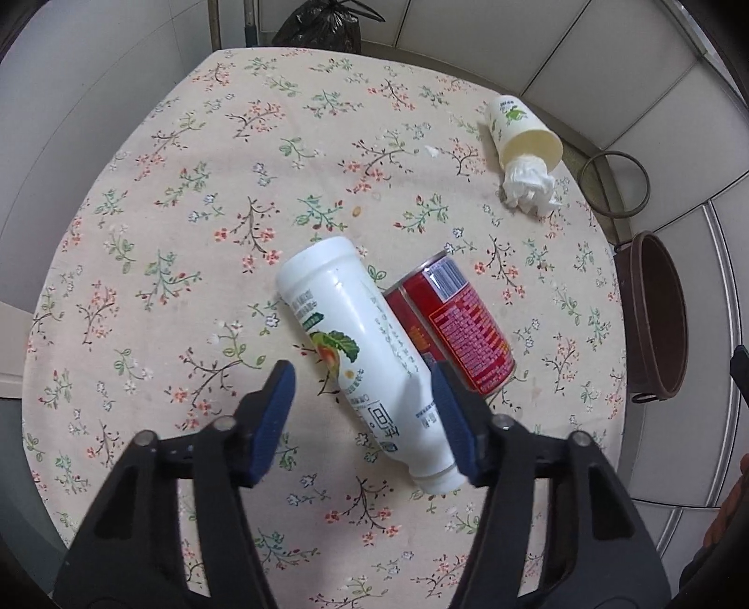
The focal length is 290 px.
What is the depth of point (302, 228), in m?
0.188
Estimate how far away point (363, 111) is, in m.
0.224
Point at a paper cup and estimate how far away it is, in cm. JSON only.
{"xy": [518, 132], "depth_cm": 19.4}
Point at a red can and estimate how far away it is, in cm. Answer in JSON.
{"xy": [440, 311], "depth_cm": 14.5}
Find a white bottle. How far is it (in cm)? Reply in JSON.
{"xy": [365, 347], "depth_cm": 13.4}
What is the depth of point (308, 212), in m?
0.192
